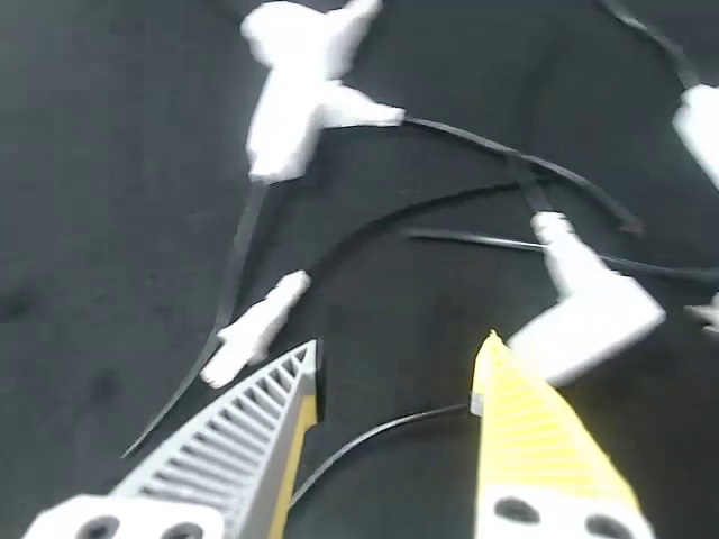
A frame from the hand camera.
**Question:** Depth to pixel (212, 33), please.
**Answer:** 26.5cm from the camera.

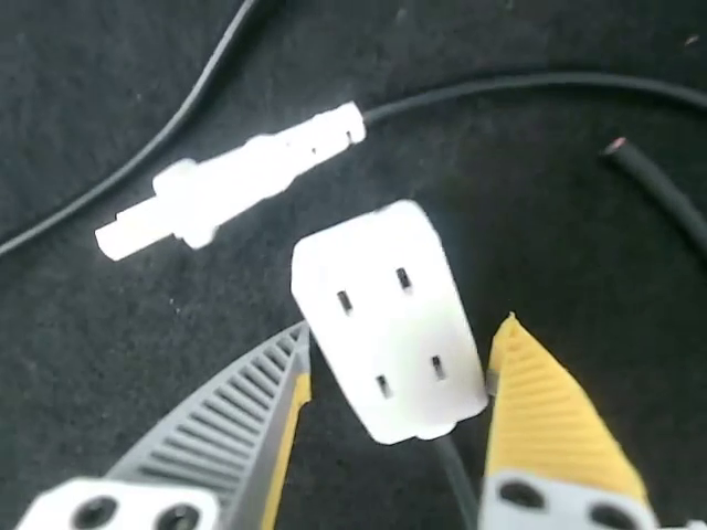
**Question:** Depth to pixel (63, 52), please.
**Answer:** 9.9cm from the camera.

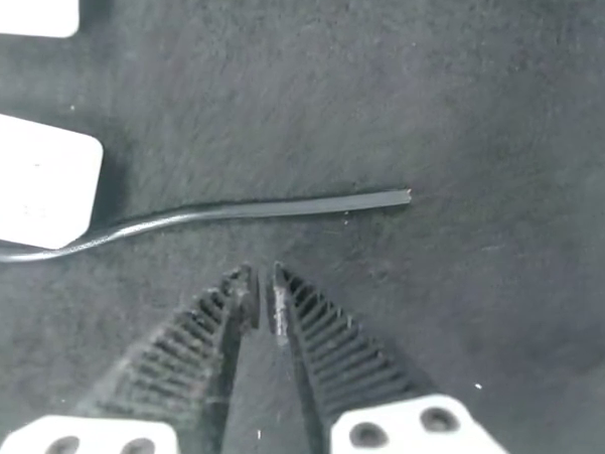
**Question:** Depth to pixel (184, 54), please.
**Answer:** 13.2cm from the camera.

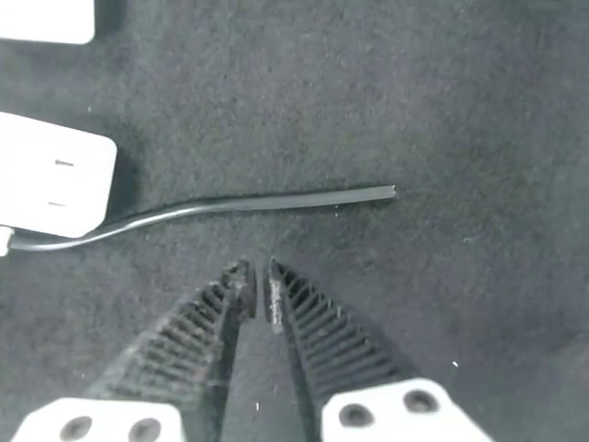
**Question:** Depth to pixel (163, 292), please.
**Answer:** 14.3cm from the camera.

